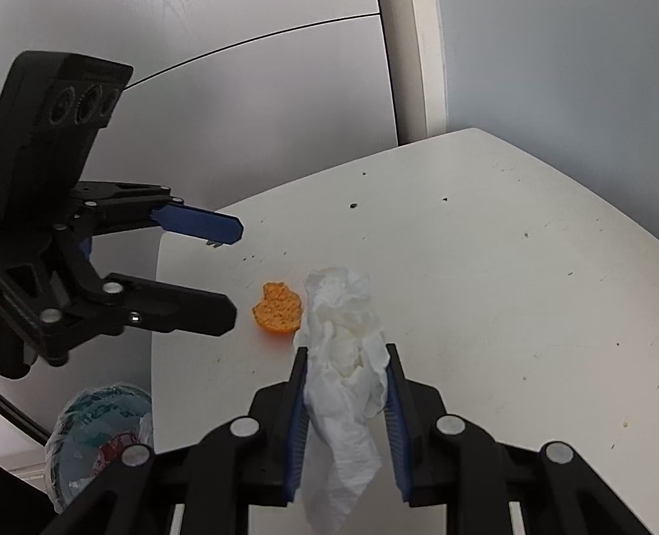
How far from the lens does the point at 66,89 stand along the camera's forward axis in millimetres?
109

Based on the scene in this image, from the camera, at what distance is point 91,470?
425 mm

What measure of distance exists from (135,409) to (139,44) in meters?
0.522

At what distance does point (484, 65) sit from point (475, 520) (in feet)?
1.385

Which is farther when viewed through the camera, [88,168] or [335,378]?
[88,168]

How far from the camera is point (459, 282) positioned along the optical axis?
22.1 cm

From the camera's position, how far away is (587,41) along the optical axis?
193 mm

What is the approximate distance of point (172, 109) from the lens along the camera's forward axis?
1.146 ft

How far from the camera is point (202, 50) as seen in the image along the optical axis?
322mm

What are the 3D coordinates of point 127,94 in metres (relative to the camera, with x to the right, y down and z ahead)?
(-0.224, -0.190, 0.318)

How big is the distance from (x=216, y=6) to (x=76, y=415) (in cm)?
61.6

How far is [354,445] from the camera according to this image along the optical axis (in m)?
0.098

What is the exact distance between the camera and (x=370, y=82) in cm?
40.0

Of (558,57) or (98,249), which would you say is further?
(98,249)

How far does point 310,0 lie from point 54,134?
1.079 feet

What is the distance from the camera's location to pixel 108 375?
1.696 feet

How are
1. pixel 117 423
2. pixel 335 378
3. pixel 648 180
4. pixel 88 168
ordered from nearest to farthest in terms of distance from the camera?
pixel 335 378 < pixel 648 180 < pixel 88 168 < pixel 117 423

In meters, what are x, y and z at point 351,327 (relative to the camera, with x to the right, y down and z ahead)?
(0.008, 0.020, 0.122)

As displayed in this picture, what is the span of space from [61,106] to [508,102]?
15.40 inches

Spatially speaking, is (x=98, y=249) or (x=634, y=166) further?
(x=98, y=249)

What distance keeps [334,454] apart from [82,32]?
44.1 cm

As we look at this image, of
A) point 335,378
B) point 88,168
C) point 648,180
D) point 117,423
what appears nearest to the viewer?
point 335,378

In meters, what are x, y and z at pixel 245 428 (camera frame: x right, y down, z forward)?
(-0.020, 0.038, 0.078)
